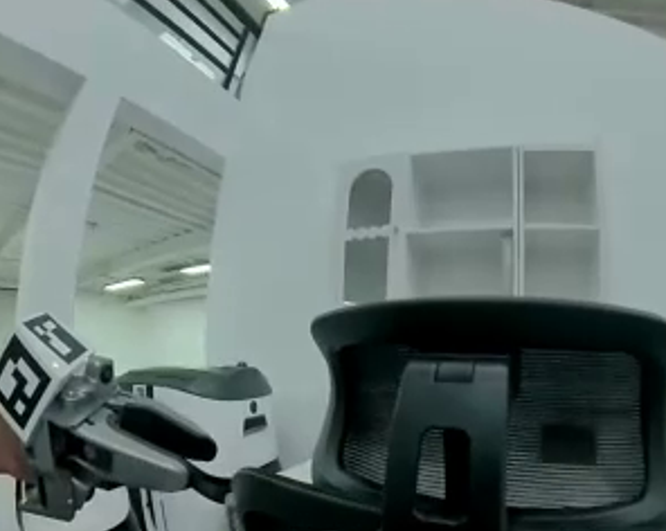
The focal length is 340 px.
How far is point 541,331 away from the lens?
6.97 inches

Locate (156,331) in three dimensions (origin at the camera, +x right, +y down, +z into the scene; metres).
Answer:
(-3.115, 0.984, 6.013)

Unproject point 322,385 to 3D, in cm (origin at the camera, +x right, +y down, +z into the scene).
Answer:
(-6.3, 52.1, 147.7)

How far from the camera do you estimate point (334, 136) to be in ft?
5.987

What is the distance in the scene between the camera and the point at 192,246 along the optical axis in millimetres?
4517

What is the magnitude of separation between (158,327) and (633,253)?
6.597 meters

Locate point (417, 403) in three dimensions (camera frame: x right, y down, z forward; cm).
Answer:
(4.3, 7.3, 16.7)

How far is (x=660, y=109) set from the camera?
3.308ft

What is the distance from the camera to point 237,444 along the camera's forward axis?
1.242 metres

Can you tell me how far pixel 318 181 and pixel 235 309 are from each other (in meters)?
0.808

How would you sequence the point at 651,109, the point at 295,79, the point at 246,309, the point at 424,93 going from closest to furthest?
the point at 651,109 → the point at 424,93 → the point at 246,309 → the point at 295,79

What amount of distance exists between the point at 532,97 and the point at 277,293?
1.453 meters

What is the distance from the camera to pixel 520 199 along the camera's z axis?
3.606ft

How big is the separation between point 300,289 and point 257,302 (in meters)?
0.302

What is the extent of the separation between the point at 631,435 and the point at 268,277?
69.97 inches

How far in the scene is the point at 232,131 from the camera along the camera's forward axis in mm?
2458

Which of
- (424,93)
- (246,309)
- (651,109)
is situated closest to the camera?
(651,109)

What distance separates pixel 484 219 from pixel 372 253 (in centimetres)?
44.7

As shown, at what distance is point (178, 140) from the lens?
2.191 m

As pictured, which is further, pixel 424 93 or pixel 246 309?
pixel 246 309

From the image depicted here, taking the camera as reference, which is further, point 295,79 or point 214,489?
point 295,79

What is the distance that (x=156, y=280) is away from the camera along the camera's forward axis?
224.66 inches

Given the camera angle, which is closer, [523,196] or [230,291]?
[523,196]
